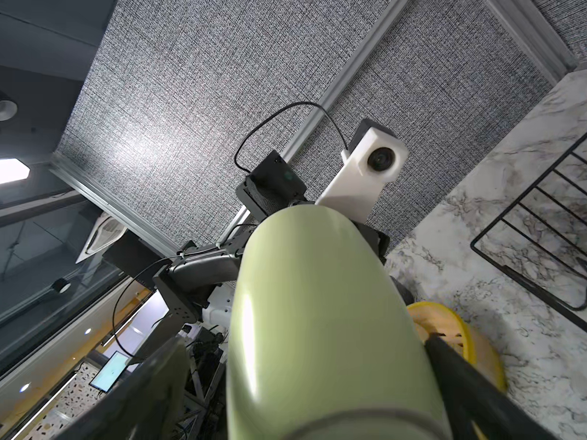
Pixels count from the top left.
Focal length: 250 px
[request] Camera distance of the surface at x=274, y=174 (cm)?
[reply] Estimated at 27.5 cm.
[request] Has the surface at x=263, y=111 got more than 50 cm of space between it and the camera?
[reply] yep
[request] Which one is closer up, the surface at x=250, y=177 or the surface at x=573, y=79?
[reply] That's the surface at x=250, y=177.
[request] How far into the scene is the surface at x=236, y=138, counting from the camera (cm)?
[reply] 69.5 cm.
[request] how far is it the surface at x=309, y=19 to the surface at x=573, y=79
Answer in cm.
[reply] Just about 59.3 cm.
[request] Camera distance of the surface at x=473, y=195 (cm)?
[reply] 54.0 cm, roughly.
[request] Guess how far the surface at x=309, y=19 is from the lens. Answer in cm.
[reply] 59.1 cm or so.
